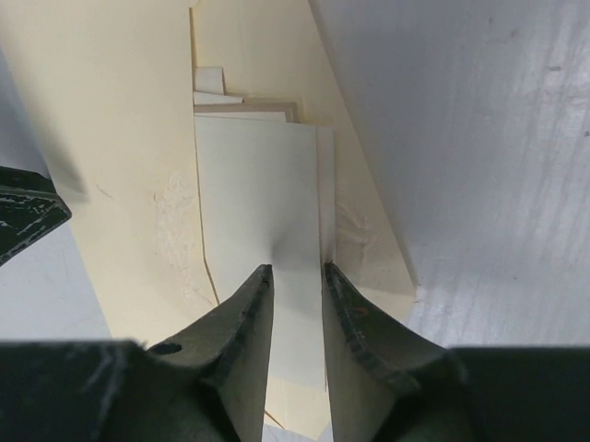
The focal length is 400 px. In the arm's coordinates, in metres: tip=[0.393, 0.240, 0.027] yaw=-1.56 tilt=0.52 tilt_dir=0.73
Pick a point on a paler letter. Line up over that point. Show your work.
Paler letter: pixel (259, 184)
Where the gripper would land: (302, 263)
Offset right in the picture ≈ -0.017 m
Offset up in the picture ≈ 0.031 m
Picture right, in the arm's axes = (cos(yaw), sin(yaw)) = (cos(-1.56), sin(-1.56)) = (0.011, -1.000)
Picture up, in the arm's axes = (-sin(yaw), cos(yaw)) = (1.000, 0.011)
Move = offset right × picture right + offset up × picture up = -0.017 × (0.011, -1.000) + 0.031 × (1.000, 0.011) = (0.031, 0.017) m
Target = tip + move = (0.393, 0.240) + (0.031, 0.017) = (0.424, 0.257) m
Length of the move = √(0.031² + 0.017²) = 0.035 m
Lined up before the move (within 0.02 m)? 0.035 ≥ 0.02, so no
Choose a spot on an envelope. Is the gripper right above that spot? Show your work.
Envelope: pixel (112, 138)
Where the gripper would land: (302, 263)
Offset right in the picture ≈ -0.083 m
Offset up in the picture ≈ 0.042 m
Picture right, in the arm's axes = (cos(yaw), sin(yaw)) = (cos(-1.56), sin(-1.56)) = (0.011, -1.000)
Picture up, in the arm's axes = (-sin(yaw), cos(yaw)) = (1.000, 0.011)
Move = offset right × picture right + offset up × picture up = -0.083 × (0.011, -1.000) + 0.042 × (1.000, 0.011) = (0.041, 0.083) m
Target = tip + move = (0.393, 0.240) + (0.041, 0.083) = (0.434, 0.323) m
Length of the move = √(0.041² + 0.083²) = 0.093 m
Lined up (within 0.02 m)? 0.093 ≥ 0.02, so no
